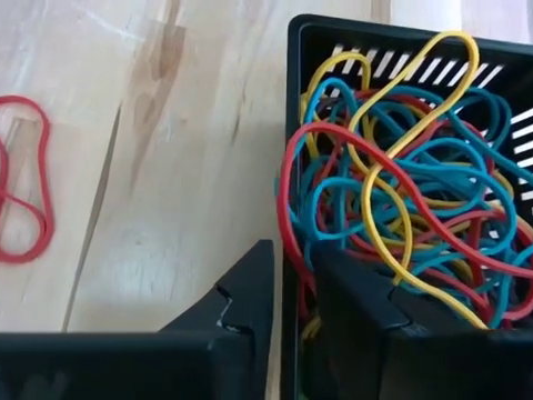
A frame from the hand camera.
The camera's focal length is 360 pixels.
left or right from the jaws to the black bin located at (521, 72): Right
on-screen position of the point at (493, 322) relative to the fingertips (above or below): Below
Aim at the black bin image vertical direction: Up
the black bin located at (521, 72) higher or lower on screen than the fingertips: Higher
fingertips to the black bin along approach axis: 6.1 cm
